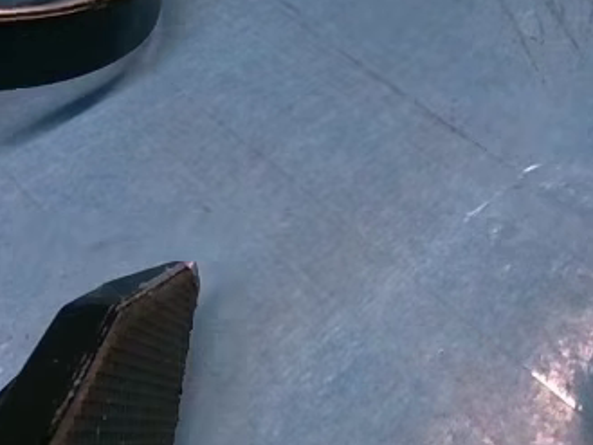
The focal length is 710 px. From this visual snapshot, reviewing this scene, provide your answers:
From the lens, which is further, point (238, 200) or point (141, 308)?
point (238, 200)

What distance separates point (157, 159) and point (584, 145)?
0.086 metres

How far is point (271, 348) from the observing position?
0.379 ft

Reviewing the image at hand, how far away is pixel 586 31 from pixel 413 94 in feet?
0.162

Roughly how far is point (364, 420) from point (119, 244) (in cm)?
5.2

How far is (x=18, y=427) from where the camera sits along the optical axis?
2.63 inches

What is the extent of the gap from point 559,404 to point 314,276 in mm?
45

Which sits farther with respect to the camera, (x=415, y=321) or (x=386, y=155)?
(x=386, y=155)

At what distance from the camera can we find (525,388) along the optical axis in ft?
0.362

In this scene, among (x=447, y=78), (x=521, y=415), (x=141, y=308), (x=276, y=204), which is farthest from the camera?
(x=447, y=78)

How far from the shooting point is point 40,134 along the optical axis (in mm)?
142

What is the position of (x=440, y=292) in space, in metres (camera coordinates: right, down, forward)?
(0.025, 0.012, 0.121)

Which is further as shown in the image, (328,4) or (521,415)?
(328,4)

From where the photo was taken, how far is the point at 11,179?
0.445ft

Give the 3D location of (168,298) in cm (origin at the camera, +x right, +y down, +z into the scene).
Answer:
(-1.6, 1.0, 9.5)

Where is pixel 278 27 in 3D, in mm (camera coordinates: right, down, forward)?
(-4, -45, 162)

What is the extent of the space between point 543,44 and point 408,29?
0.105 ft

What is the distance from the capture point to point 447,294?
0.121 meters

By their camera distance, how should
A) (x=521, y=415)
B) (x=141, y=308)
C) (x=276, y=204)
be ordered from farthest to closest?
1. (x=276, y=204)
2. (x=521, y=415)
3. (x=141, y=308)

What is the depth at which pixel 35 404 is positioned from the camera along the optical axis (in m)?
0.069

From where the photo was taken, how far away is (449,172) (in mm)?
137

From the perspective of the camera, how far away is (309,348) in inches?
4.54
